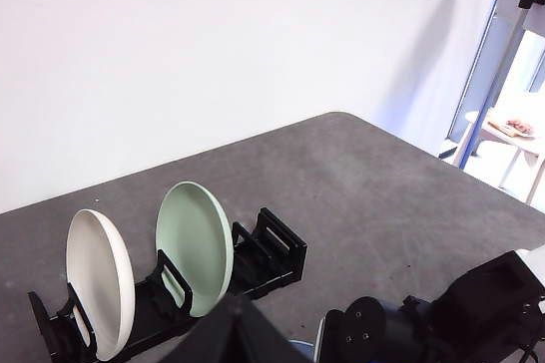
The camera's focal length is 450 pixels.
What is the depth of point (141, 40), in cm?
83.1
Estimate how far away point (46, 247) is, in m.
0.80
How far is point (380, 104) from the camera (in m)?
1.38
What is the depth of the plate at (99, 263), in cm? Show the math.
True size ≈ 18.7 cm
Edge pixels: (79, 210), (124, 345)
Apparent size = √((124 - 79)² + (345 - 210)²) = 142 px
Depth = focal length × true size / apparent size = 450 × 18.7 / 142 = 59.3 cm
